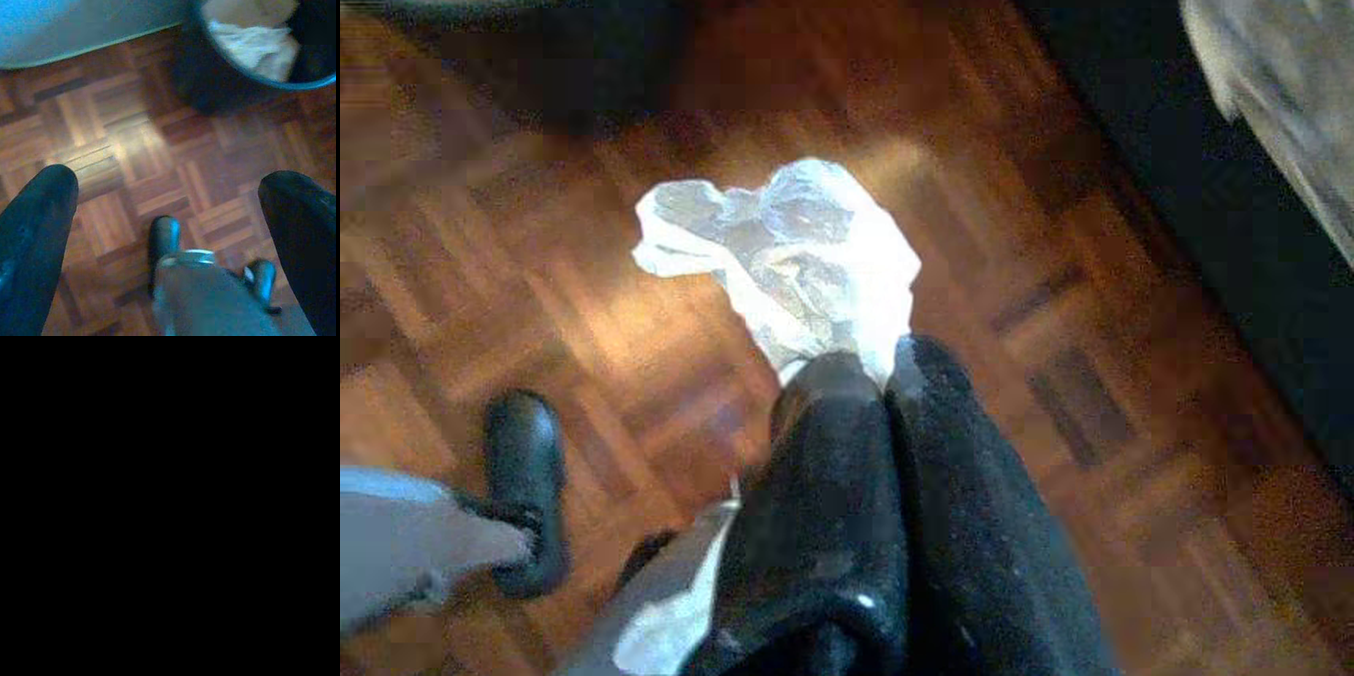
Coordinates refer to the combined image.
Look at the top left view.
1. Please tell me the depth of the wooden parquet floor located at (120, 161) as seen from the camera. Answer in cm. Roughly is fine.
61 cm
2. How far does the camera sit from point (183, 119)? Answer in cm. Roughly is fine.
64 cm
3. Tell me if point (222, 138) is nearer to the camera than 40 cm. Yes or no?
no
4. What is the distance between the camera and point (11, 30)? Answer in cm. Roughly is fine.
42 cm
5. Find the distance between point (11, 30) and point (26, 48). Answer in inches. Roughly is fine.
3 in
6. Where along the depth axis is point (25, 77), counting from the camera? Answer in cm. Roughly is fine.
58 cm
